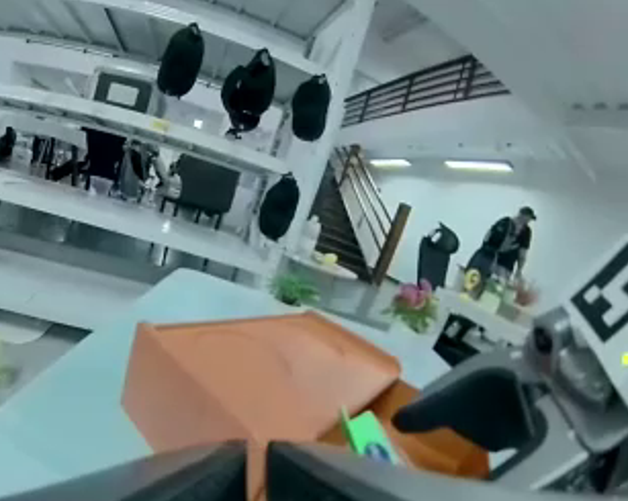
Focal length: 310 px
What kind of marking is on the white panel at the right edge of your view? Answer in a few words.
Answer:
Black-and-white blocky square pattern
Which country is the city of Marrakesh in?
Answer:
Marrakesh is in Morocco.
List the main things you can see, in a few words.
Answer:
Box, table, plants, shelves, stairs, person, gripper
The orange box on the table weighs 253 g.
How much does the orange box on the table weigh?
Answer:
The orange box weighs 253 g.
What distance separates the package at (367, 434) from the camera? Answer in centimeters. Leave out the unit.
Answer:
17.5
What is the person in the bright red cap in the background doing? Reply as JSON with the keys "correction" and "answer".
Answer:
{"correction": "The person's cap is dark, not bright red.", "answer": "The person is standing behind a table with plants on it, leaning slightly forward."}
